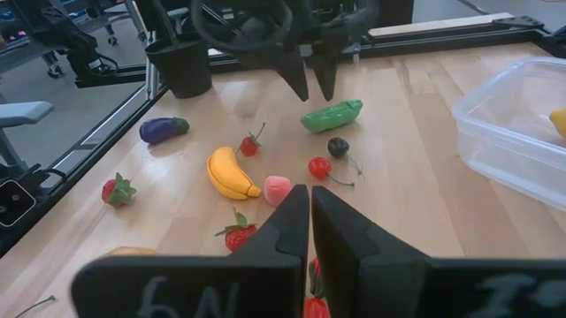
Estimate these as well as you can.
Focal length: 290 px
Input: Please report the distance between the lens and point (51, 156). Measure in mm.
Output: Its depth is about 2223 millimeters.
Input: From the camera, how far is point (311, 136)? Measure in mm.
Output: 401 millimeters.
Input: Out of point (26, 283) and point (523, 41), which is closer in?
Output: That's point (26, 283).
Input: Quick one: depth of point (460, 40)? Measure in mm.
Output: The camera is 538 millimeters from point (460, 40).
